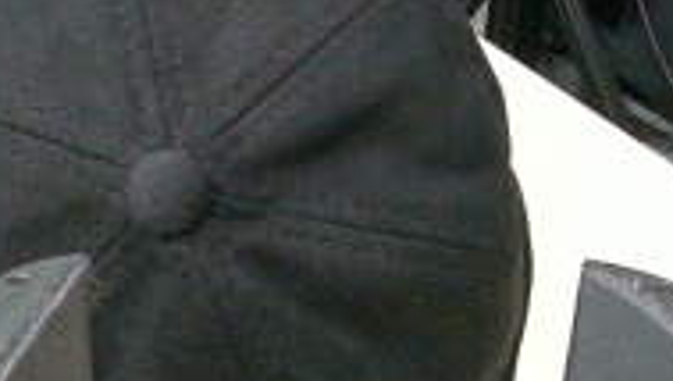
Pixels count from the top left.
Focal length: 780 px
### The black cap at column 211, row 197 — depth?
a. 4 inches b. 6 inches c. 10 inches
b.

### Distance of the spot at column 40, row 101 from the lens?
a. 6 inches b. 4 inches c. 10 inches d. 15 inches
a.

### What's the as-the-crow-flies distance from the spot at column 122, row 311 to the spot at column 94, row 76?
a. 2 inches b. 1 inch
a.

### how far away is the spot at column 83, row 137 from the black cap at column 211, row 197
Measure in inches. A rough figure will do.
1 inch.

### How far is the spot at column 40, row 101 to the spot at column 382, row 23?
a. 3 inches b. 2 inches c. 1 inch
a.

